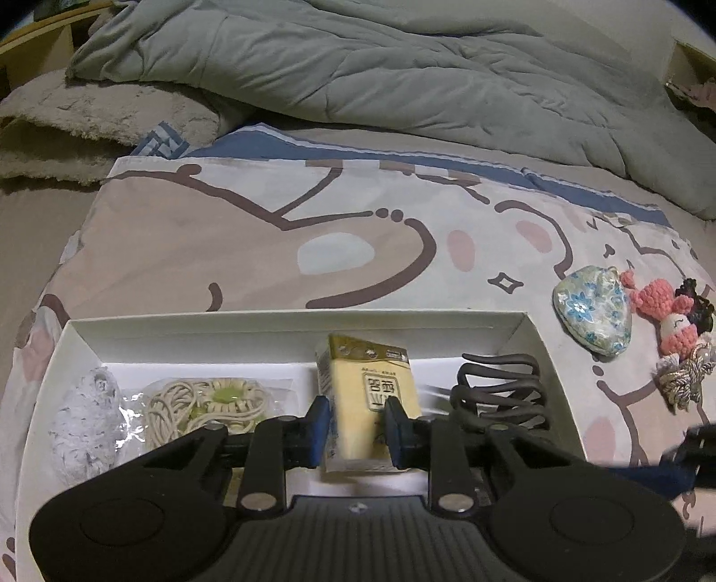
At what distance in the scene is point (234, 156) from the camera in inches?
12.22

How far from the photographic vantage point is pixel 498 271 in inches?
11.13

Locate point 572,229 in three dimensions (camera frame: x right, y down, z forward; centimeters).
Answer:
(26.6, -12.1, 34.0)

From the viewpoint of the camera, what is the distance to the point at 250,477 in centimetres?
6.8

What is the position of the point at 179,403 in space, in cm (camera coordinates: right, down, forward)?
(-9.3, 4.0, 15.6)

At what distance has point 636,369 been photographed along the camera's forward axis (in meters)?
0.244

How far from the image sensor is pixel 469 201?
326mm

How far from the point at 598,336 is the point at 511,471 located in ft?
0.800

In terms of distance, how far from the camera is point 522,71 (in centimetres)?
52.6

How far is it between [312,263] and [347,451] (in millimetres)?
168

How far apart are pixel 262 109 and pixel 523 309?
0.494 m

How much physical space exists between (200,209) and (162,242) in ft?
0.165

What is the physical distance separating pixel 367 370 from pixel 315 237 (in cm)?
15.5

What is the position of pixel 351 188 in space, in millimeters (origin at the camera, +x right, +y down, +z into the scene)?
(-5, -140, 317)

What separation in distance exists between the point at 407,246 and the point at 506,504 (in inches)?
10.05

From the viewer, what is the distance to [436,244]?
0.290 meters

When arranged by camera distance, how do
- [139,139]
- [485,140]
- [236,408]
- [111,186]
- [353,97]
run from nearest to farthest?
[236,408]
[111,186]
[139,139]
[353,97]
[485,140]

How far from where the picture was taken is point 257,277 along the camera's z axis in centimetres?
25.7

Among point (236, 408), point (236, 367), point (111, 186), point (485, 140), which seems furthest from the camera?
point (485, 140)

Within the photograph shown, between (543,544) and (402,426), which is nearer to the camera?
(543,544)

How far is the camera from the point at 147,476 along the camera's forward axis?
6.0 centimetres

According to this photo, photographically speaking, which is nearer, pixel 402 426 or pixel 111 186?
pixel 402 426

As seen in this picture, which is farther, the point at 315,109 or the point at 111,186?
the point at 315,109
